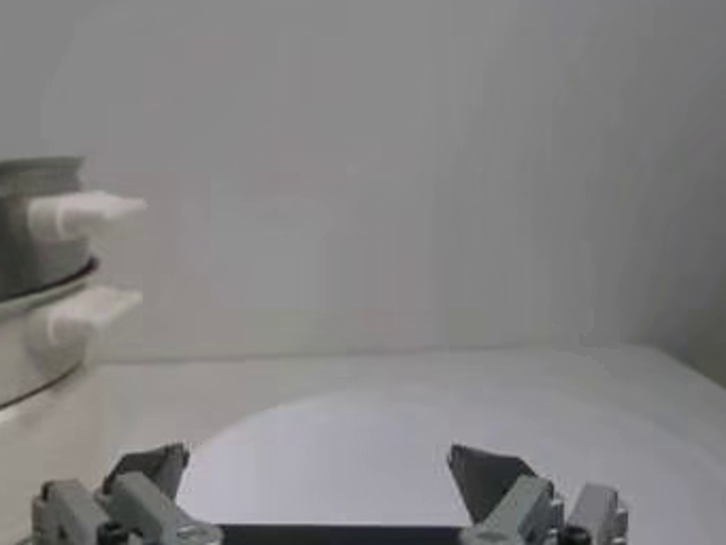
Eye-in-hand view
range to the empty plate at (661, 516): 15.5in.
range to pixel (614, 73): 28.2in.
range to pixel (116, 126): 27.3in.
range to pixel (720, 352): 31.0in.
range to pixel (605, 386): 25.3in.
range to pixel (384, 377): 26.6in.
